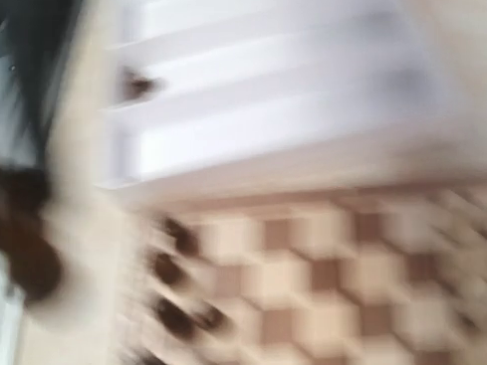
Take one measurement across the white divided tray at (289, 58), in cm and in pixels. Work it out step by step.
True size ≈ 28.1 cm
Edge pixels: (112, 91), (420, 34)
Size in the image = √((420 - 112)² + (91 - 34)²) = 313 px
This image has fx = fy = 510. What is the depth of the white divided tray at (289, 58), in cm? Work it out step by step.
Distance from the camera = focal length × true size / size in the image = 510 × 28.1 / 313 = 45.8 cm
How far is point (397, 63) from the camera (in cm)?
41.6
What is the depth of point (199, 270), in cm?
32.1
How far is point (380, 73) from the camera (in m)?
0.41
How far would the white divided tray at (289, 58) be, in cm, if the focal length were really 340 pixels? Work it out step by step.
Distance from the camera = focal length × true size / size in the image = 340 × 28.1 / 313 = 30.5 cm
